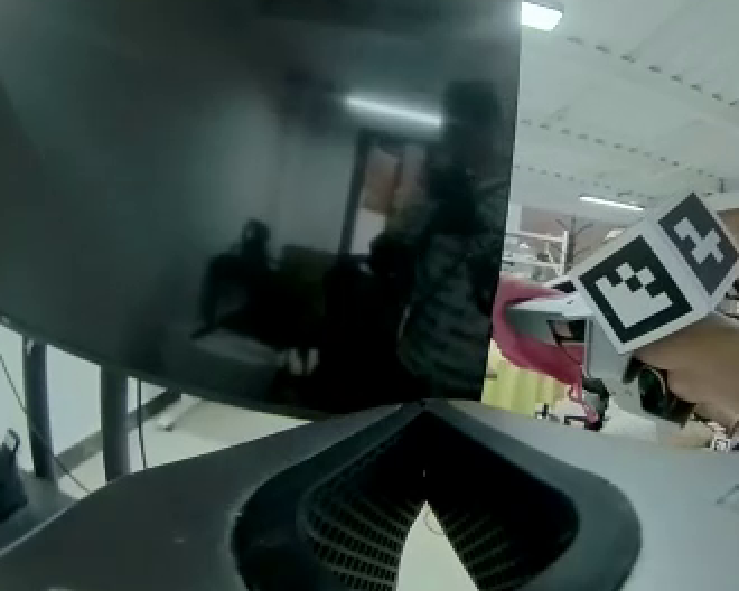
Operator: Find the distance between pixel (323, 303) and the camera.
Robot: The camera is 13.2 in from pixel (323, 303).
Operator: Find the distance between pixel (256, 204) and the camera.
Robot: The camera is 12.9 in from pixel (256, 204).
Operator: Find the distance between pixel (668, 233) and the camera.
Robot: The camera is 5.4 in from pixel (668, 233).
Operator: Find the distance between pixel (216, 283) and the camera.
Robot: The camera is 13.3 in from pixel (216, 283).
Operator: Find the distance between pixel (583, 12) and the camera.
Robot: The camera is 53.8 in from pixel (583, 12).
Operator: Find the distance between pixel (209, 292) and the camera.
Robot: The camera is 13.4 in from pixel (209, 292).
